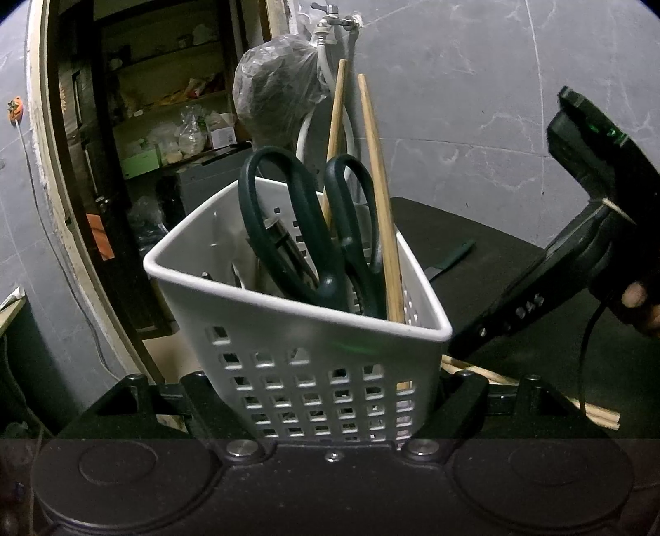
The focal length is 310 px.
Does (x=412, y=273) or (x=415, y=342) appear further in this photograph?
(x=412, y=273)

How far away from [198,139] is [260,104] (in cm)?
141.8

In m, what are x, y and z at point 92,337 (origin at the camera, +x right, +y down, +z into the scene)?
(-0.744, 0.163, 0.725)

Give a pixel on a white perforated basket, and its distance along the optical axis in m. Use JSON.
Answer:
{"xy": [313, 342], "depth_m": 0.078}

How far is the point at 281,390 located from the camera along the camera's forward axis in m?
0.09

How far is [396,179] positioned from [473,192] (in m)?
0.24

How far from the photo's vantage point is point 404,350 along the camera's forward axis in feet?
0.26

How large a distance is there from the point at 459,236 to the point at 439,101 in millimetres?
268

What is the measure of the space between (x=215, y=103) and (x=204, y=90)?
0.399 ft

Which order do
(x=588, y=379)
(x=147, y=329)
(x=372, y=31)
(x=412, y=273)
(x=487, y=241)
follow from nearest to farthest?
1. (x=412, y=273)
2. (x=588, y=379)
3. (x=487, y=241)
4. (x=372, y=31)
5. (x=147, y=329)

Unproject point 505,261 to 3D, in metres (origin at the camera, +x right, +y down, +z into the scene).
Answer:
(0.244, -0.033, 0.392)

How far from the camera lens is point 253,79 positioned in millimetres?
538

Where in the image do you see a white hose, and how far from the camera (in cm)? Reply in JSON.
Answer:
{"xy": [322, 57], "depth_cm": 58.4}

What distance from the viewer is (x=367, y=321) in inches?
2.96

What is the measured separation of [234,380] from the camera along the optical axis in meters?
0.09

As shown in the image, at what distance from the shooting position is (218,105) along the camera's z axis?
1.65 meters

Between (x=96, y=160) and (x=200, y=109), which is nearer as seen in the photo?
(x=96, y=160)

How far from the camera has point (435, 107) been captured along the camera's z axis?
50.2 centimetres

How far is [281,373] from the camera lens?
84mm
